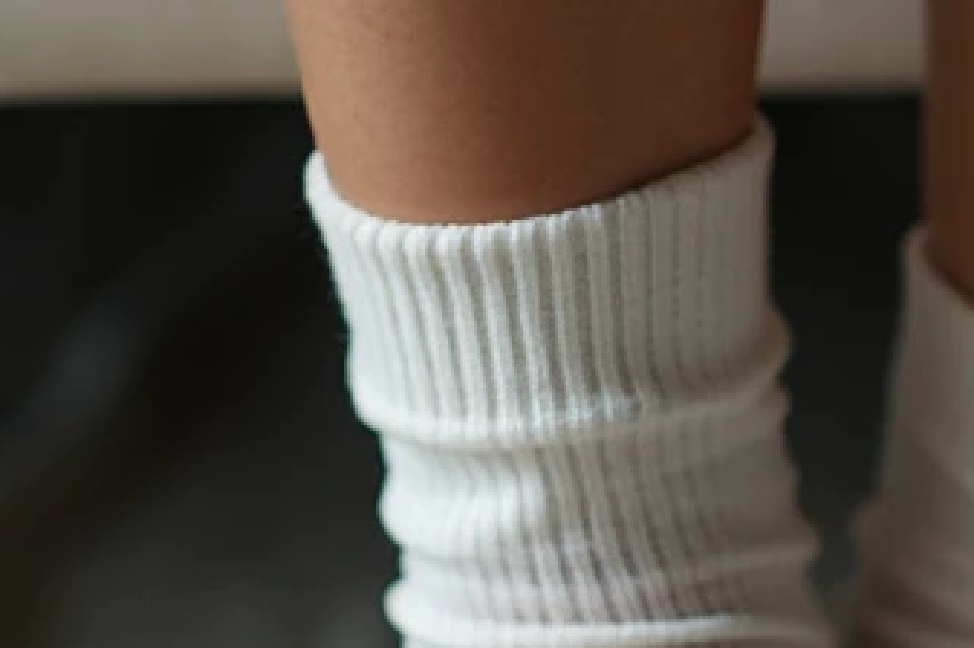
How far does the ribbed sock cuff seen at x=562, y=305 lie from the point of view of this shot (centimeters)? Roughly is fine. 73 cm
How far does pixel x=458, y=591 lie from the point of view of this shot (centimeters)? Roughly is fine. 77 cm
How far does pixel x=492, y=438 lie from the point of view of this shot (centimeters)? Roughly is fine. 75 cm
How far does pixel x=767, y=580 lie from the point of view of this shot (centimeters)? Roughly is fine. 79 cm
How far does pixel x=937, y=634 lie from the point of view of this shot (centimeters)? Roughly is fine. 82 cm
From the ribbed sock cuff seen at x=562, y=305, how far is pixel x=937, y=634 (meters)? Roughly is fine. 0.12 m
